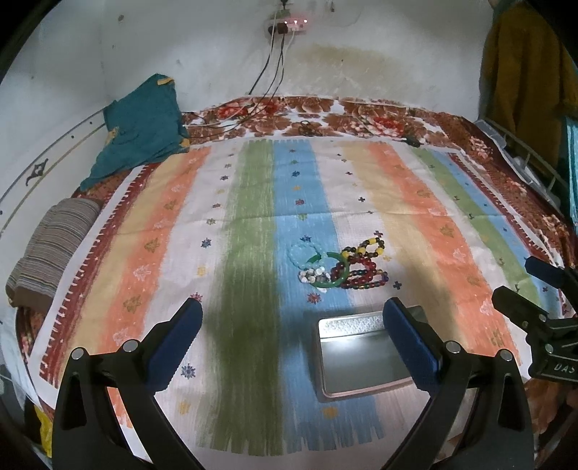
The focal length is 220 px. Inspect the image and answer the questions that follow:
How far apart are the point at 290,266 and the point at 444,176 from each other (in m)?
0.608

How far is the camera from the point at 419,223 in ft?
1.424

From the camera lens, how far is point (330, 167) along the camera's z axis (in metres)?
0.586

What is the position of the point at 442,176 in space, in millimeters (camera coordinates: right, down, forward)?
(491, -203, 589)

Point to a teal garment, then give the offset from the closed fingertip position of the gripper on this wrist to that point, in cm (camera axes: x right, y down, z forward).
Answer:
[140,127], offset (-62.0, -48.9, 53.1)

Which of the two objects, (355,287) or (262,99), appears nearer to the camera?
(355,287)

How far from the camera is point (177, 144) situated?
70.0 cm

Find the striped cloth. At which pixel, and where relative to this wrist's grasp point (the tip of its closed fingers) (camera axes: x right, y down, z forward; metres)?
(252, 217), offset (-0.082, -0.078, 0.317)

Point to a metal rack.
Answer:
(534, 163)

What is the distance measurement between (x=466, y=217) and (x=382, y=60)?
830mm

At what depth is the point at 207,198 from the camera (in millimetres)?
492

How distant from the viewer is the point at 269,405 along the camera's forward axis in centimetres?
21.3

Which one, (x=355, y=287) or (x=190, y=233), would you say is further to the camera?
(x=190, y=233)

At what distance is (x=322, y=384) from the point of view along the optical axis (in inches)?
7.45

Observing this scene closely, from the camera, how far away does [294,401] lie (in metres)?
0.218

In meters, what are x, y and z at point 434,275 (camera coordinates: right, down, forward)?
(0.260, 0.067, 0.347)

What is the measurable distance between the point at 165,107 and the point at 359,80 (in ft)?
2.963

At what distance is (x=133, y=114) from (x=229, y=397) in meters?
1.107

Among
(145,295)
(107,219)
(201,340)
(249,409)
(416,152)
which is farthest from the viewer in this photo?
(416,152)

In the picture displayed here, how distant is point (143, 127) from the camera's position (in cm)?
66.4

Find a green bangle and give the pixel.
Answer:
[334, 280]

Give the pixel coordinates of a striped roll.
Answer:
[50, 250]
